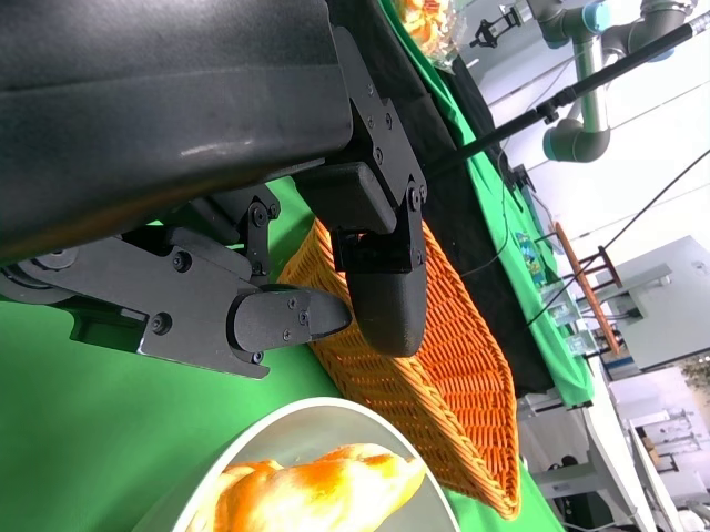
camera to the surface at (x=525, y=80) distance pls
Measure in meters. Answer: Roughly 1.603 meters.
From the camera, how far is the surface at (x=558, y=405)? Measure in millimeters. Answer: About 1013 millimeters.
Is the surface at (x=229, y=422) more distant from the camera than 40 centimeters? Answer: nope
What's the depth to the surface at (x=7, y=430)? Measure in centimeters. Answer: It's about 16.9 centimeters away.
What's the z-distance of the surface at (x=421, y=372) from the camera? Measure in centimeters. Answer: Maybe 29.2 centimeters.
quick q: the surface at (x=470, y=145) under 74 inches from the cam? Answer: yep
